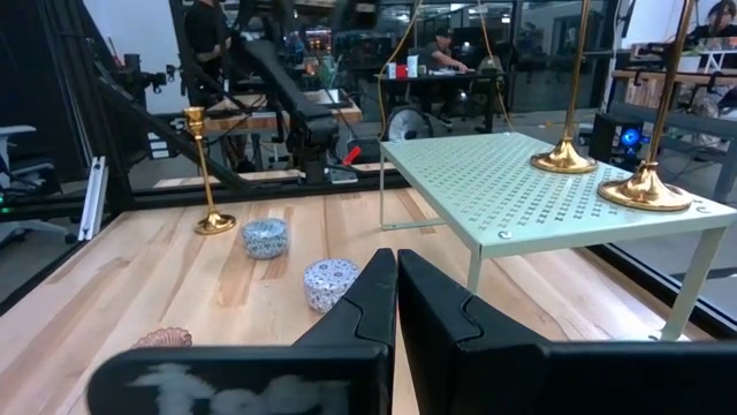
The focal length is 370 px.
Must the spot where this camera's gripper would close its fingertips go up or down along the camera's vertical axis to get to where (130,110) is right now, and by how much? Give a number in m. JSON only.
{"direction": "up", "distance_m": 0.182}

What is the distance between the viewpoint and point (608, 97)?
3.575 m

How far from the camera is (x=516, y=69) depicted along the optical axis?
4.512 m

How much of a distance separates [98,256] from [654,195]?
0.677 metres

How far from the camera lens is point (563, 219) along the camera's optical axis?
28.8cm

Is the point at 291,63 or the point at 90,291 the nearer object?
the point at 90,291

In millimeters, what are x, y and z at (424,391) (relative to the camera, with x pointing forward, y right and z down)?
(81, 12, 40)

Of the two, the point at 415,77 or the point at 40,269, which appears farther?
the point at 415,77

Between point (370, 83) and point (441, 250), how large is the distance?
11.930ft

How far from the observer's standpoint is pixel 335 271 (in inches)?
16.05

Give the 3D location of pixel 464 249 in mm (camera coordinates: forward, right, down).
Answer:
(525, 136, 61)

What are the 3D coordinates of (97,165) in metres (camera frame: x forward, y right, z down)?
(0.648, -0.470, -0.070)

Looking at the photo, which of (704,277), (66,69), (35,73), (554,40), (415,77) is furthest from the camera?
(554,40)

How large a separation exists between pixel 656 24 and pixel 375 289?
478.2 cm

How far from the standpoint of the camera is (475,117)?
4670mm

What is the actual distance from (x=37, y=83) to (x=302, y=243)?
339.4 centimetres

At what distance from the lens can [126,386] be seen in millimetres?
34

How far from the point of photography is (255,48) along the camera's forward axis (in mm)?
748

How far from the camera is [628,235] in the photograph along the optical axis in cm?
28.0

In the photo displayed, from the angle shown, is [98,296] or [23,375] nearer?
[23,375]

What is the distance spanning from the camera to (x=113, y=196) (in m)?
0.681

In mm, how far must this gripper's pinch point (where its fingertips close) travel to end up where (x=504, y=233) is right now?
184

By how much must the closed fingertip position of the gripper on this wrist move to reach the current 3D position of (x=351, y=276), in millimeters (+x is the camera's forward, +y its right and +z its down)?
(292, -27, 56)

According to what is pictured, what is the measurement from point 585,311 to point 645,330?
52mm

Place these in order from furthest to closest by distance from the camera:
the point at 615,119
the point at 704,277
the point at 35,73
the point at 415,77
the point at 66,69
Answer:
1. the point at 415,77
2. the point at 615,119
3. the point at 35,73
4. the point at 66,69
5. the point at 704,277

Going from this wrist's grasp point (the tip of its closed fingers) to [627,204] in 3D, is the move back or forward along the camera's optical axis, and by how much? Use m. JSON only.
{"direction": "forward", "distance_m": 0.195}

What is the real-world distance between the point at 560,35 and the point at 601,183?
496.8 centimetres
